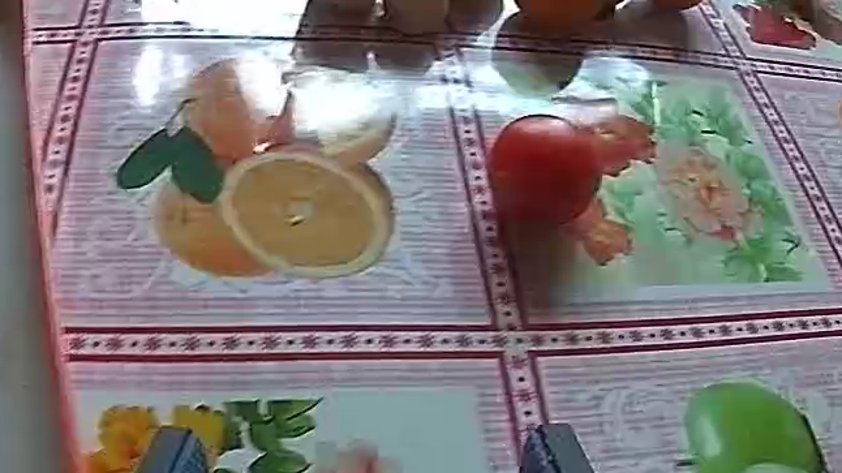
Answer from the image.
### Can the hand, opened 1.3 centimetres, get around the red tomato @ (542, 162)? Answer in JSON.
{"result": false}

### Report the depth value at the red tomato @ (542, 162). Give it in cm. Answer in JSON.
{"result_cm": 20.9}

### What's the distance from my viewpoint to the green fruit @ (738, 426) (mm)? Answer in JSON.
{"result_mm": 189}

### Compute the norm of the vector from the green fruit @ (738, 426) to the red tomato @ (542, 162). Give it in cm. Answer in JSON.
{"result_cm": 8.8}

